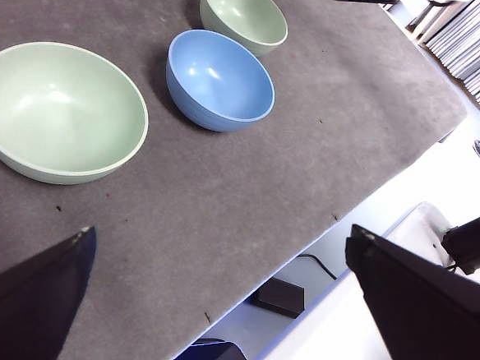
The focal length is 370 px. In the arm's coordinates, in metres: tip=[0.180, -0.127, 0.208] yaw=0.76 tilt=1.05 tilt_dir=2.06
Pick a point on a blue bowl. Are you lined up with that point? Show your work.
Blue bowl: pixel (219, 85)
Spot straight below the gripper: (107, 345)
Error right in the image ~ 0.088 m
Error up in the image ~ 0.323 m
Image right, in the arm's axes = (cos(yaw), sin(yaw)) = (cos(0.76), sin(0.76)) = (0.725, 0.689)
Image up, in the arm's axes = (-sin(yaw), cos(yaw)) = (-0.689, 0.725)
Move = error right * image right + error up * image up = 0.088 * (0.725, 0.689) + 0.323 * (-0.689, 0.725) = (-0.159, 0.295) m
New position = tip + move = (0.180, -0.127) + (-0.159, 0.295) = (0.021, 0.168) m
Length of the move = sqrt((-0.159)**2 + 0.295**2) = 0.335 m
Lined up (within 0.02 m)? 0.335 >= 0.02, so no
